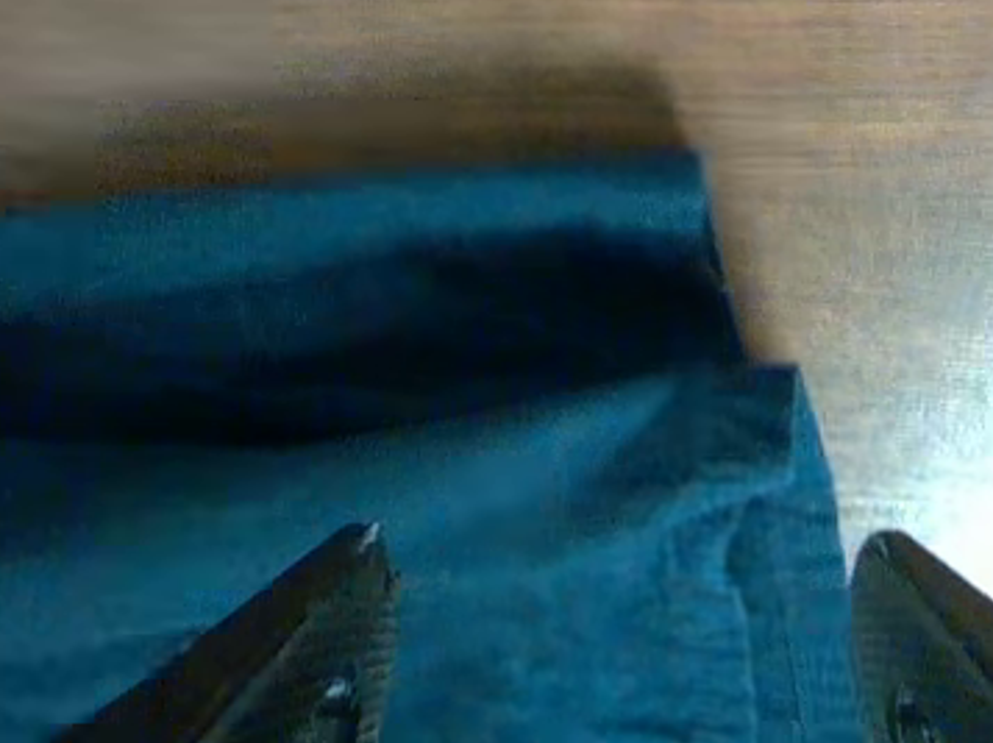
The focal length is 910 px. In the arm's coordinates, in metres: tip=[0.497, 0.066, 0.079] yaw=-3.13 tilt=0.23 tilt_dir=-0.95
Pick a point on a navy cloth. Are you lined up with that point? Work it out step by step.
Navy cloth: pixel (82, 402)
Going straight down, the gripper lands at: (681, 322)
Error right in the image ≈ -0.129 m
Error up in the image ≈ -0.025 m
Image right, in the arm's axes = (cos(yaw), sin(yaw)) = (cos(-3.13), sin(-3.13)) = (-1.000, -0.012)
Image up, in the arm's axes = (-sin(yaw), cos(yaw)) = (0.012, -1.000)
Move = error right · image right + error up · image up = -0.129 · (-1.000, -0.012) + (-0.025) · (0.012, -1.000) = (0.129, 0.027) m
New position = tip + move = (0.497, 0.066) + (0.129, 0.027) = (0.626, 0.093) m
Distance to move = √(0.129² + 0.027²) = 0.132 m
Lined up (within 0.02 m)? 0.132 ≥ 0.02, so no
